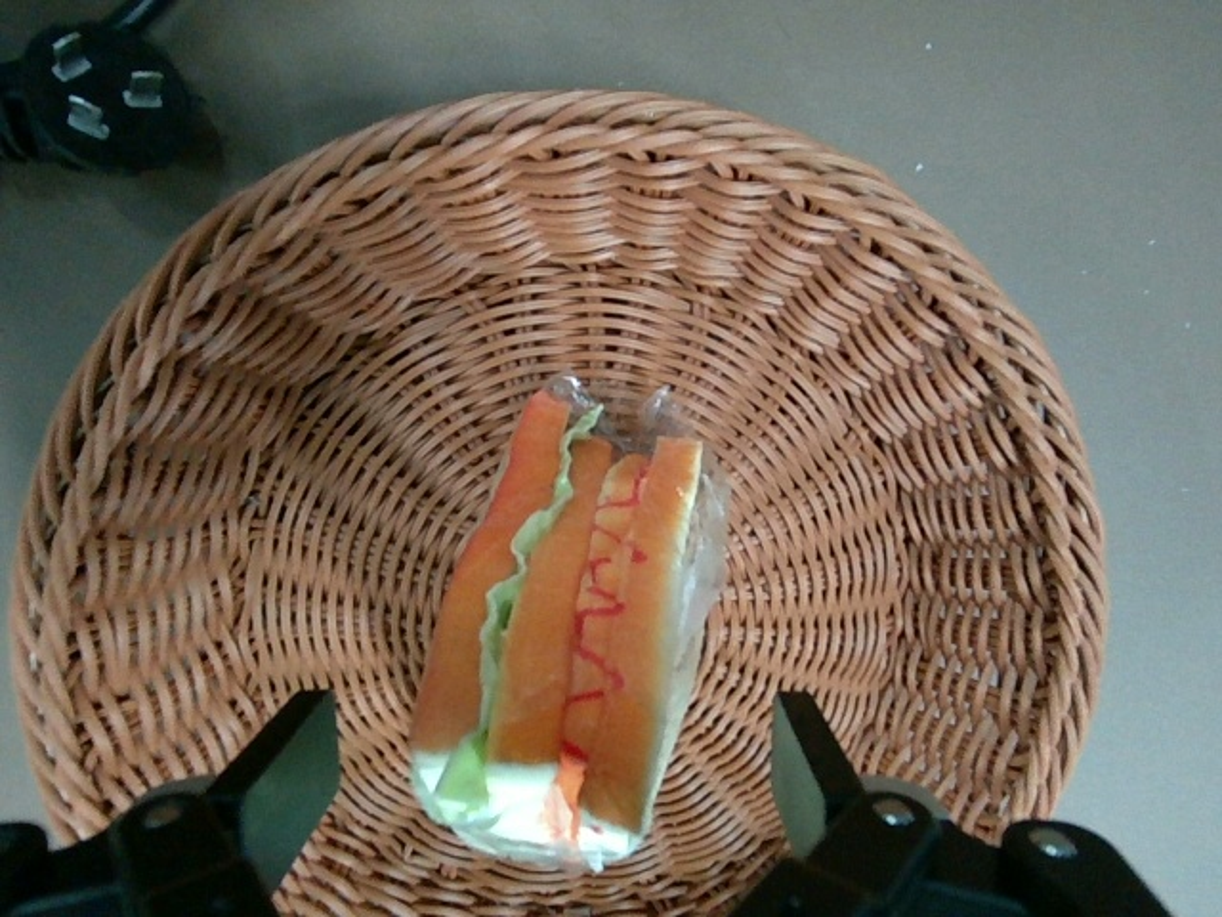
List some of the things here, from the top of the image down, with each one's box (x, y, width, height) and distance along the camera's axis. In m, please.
- black power plug: [0, 0, 202, 174], 0.189 m
- brown wicker basket: [11, 92, 1095, 823], 0.222 m

